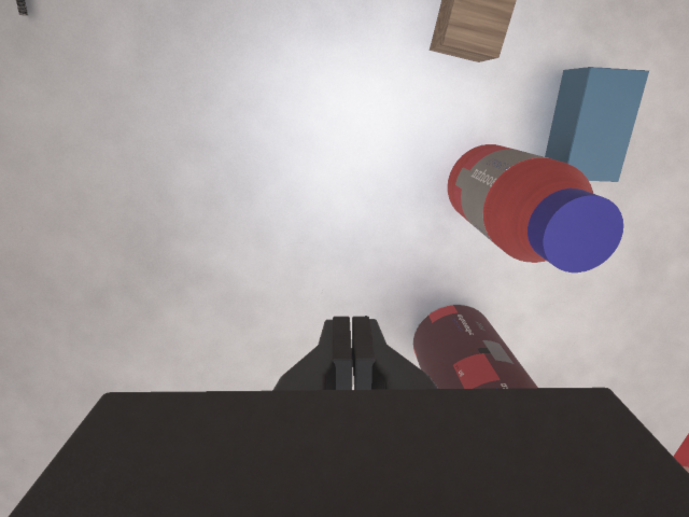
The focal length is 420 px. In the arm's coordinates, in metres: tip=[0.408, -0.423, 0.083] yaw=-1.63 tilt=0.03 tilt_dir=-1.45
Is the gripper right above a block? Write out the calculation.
Block: pixel (595, 120)
Where the gripper would land: (339, 240)
Offset right in the image ≈ 0.130 m
Offset up in the image ≈ 0.071 m
Image right, in the arm's axes = (cos(yaw), sin(yaw)) = (cos(-1.63), sin(-1.63)) = (-0.059, -0.998)
Image up, in the arm's axes = (-sin(yaw), cos(yaw)) = (0.998, -0.059)
Move = offset right * image right + offset up * image up = 0.130 * (-0.059, -0.998) + 0.071 * (0.998, -0.059) = (0.063, -0.134) m
Target = tip + move = (0.408, -0.423) + (0.063, -0.134) = (0.471, -0.557) m
Length of the move = sqrt(0.063^2 + (-0.134)^2) = 0.148 m
Lined up (within 0.02 m)? 0.148 >= 0.02, so no
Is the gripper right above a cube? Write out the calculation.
Cube: pixel (472, 28)
Where the gripper would land: (339, 240)
Offset right in the image ≈ 0.062 m
Offset up in the image ≈ 0.111 m
Image right, in the arm's axes = (cos(yaw), sin(yaw)) = (cos(-1.63), sin(-1.63)) = (-0.059, -0.998)
Image up, in the arm's axes = (-sin(yaw), cos(yaw)) = (0.998, -0.059)
Move = offset right * image right + offset up * image up = 0.062 * (-0.059, -0.998) + 0.111 * (0.998, -0.059) = (0.107, -0.068) m
Target = tip + move = (0.408, -0.423) + (0.107, -0.068) = (0.515, -0.491) m
Length of the move = sqrt(0.107^2 + (-0.068)^2) = 0.127 m
Lined up (within 0.02 m)? 0.127 >= 0.02, so no
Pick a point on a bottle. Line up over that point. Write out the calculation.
Bottle: pixel (535, 208)
Where the gripper would land: (339, 240)
Offset right in the image ≈ 0.074 m
Offset up in the image ≈ 0.041 m
Image right, in the arm's axes = (cos(yaw), sin(yaw)) = (cos(-1.63), sin(-1.63)) = (-0.059, -0.998)
Image up, in the arm's axes = (-sin(yaw), cos(yaw)) = (0.998, -0.059)
Move = offset right * image right + offset up * image up = 0.074 * (-0.059, -0.998) + 0.041 * (0.998, -0.059) = (0.037, -0.076) m
Target = tip + move = (0.408, -0.423) + (0.037, -0.076) = (0.445, -0.499) m
Length of the move = sqrt(0.037^2 + (-0.076)^2) = 0.085 m
Lined up to begin with (within 0.02 m)? 0.085 >= 0.02, so no
